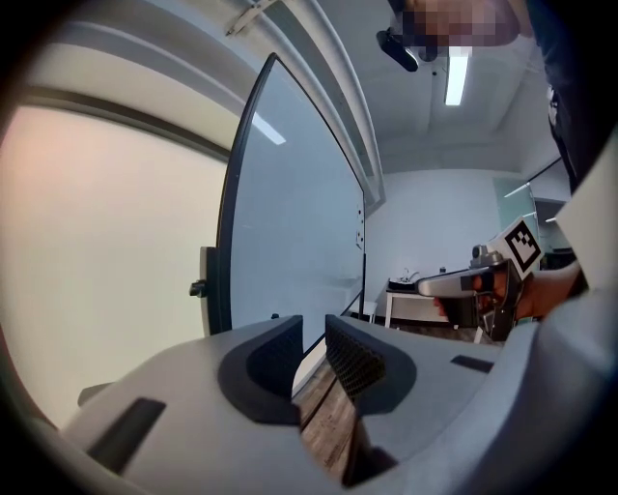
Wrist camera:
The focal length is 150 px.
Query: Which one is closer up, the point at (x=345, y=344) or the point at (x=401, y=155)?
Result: point at (x=345, y=344)
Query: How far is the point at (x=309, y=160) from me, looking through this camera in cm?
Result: 41.3
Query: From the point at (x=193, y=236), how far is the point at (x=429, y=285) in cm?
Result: 100.1
